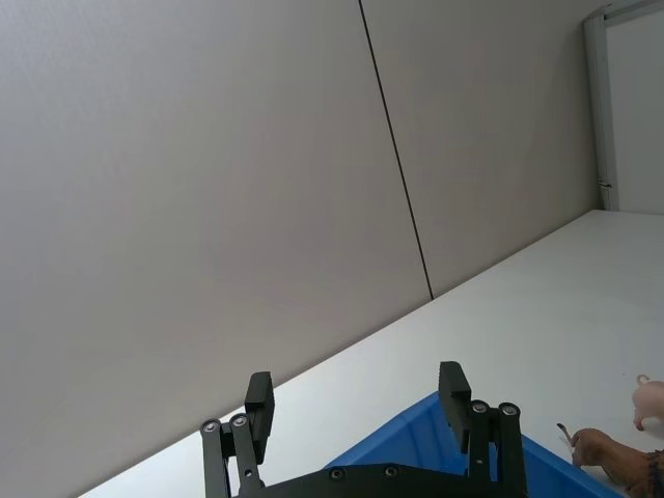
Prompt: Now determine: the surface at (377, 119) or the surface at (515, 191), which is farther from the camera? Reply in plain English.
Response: Of the surface at (377, 119) and the surface at (515, 191), the more remote from the camera is the surface at (515, 191).

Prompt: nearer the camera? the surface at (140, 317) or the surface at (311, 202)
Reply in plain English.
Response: In this photo, of the surface at (140, 317) and the surface at (311, 202), the one closer to the camera is the surface at (140, 317).

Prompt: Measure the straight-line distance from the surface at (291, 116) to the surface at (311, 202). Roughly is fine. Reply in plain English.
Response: The 3D distance between the surface at (291, 116) and the surface at (311, 202) comes to 11 centimetres.

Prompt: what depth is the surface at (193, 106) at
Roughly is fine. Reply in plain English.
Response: The surface at (193, 106) has a depth from the camera of 47 centimetres.

